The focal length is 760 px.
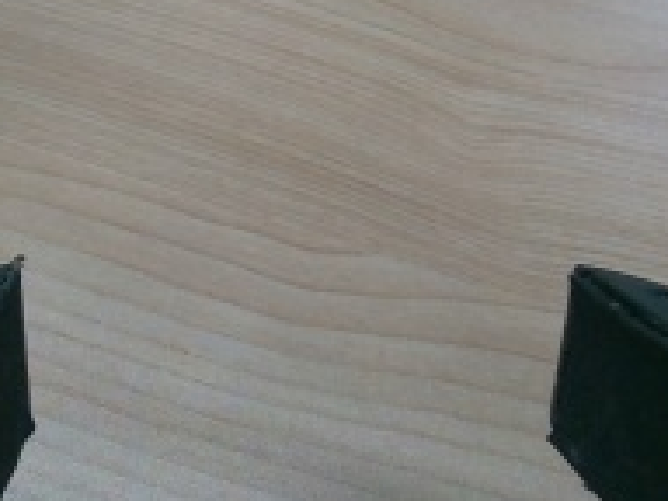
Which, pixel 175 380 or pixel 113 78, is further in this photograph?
pixel 113 78

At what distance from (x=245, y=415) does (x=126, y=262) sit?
0.04m

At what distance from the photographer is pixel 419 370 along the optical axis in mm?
151

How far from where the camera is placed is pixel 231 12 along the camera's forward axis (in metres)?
0.21

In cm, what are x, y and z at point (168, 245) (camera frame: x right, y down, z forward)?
(-3.6, -0.1, 16.1)

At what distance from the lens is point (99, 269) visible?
0.15 metres

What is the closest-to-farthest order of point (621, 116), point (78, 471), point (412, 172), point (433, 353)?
point (78, 471) < point (433, 353) < point (412, 172) < point (621, 116)

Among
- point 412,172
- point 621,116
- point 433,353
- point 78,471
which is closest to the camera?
point 78,471

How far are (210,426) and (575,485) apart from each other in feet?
0.22

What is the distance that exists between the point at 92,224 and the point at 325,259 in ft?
0.17

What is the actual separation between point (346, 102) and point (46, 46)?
0.08m

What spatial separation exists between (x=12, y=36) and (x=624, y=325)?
171 millimetres

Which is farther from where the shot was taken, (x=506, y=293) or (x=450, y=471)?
(x=506, y=293)

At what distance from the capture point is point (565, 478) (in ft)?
0.47

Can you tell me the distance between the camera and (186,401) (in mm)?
140

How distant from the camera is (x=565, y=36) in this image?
220 millimetres

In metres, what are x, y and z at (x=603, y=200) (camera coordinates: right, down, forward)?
(0.061, -0.012, 0.185)

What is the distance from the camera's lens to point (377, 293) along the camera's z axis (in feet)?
0.53

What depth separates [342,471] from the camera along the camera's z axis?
137mm

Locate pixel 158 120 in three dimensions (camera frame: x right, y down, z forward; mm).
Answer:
(-43, -32, 182)

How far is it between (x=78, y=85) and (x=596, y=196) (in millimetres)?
128

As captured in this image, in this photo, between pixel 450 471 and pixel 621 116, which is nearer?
pixel 450 471

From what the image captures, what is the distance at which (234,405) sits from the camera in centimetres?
14.1
